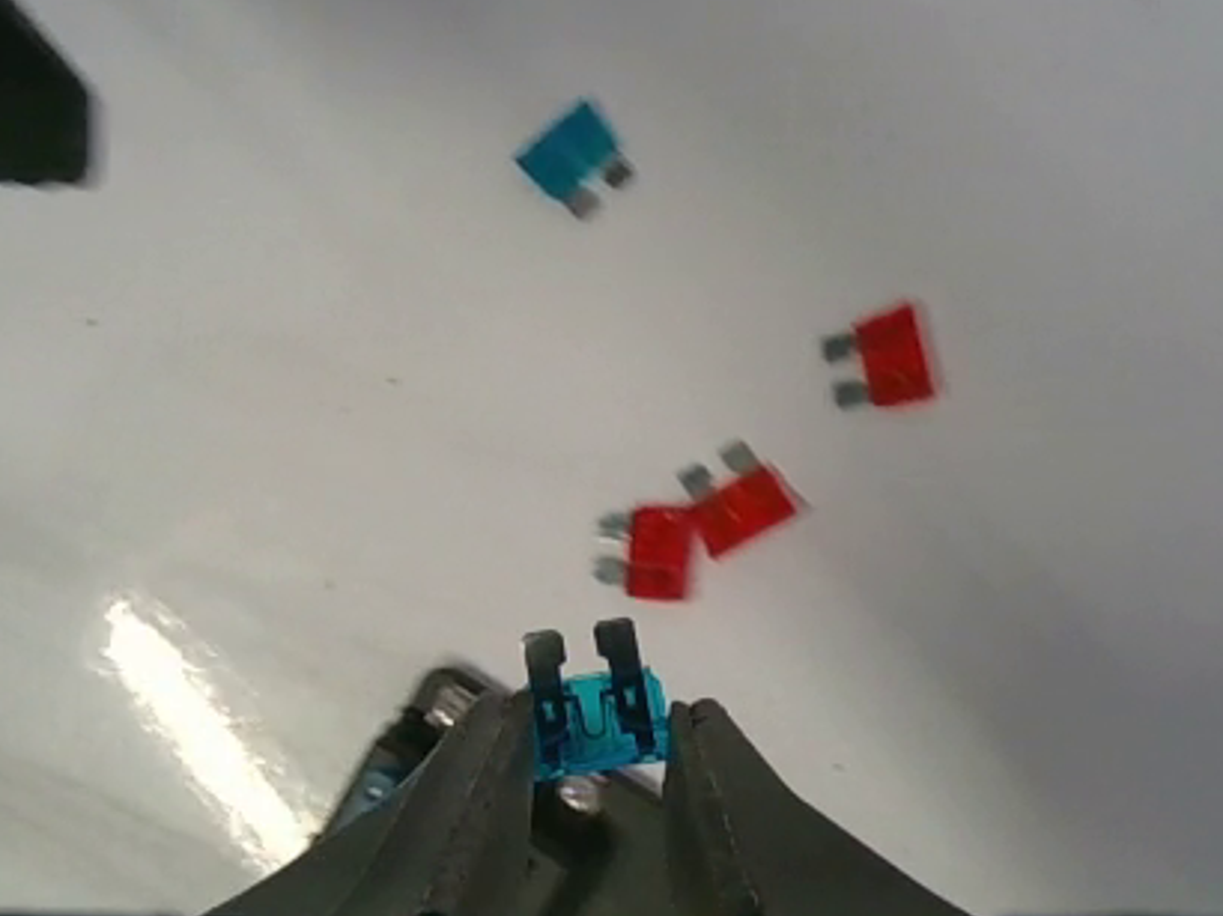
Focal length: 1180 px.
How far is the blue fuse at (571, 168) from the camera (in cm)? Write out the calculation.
Actual size ≈ 1.8 cm
Endpoints: (544, 191), (613, 134)
Size in the image = √((613 − 544)² + (191 − 134)²) = 89 px
Distance = focal length × actual size / size in the image = 1180 × 1.8 / 89 = 23.9 cm
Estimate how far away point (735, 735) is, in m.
0.12
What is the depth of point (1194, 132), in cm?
21.9
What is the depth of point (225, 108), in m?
0.26
